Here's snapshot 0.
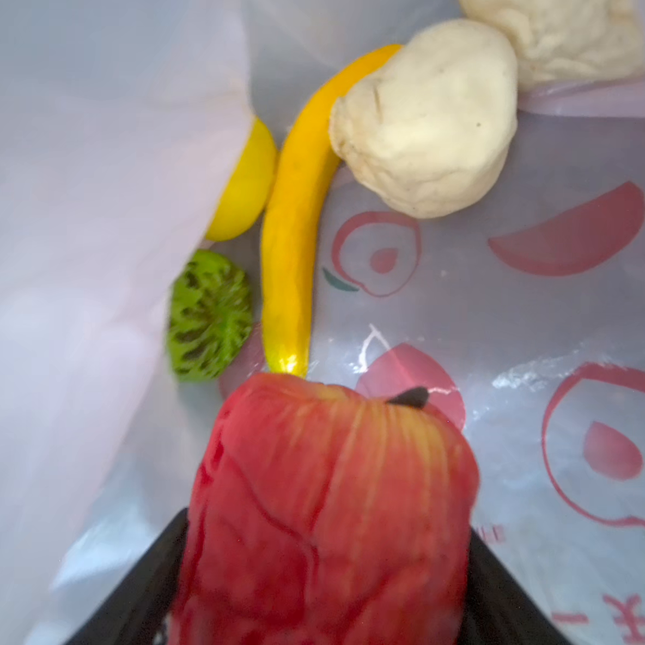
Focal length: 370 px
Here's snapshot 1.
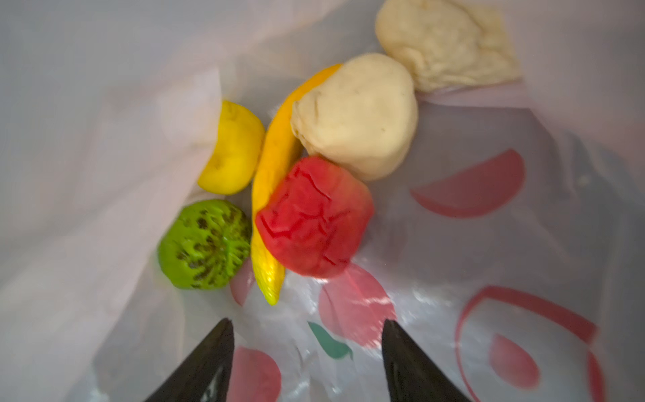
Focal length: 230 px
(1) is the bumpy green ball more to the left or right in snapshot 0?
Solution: left
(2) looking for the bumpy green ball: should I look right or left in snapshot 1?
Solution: left
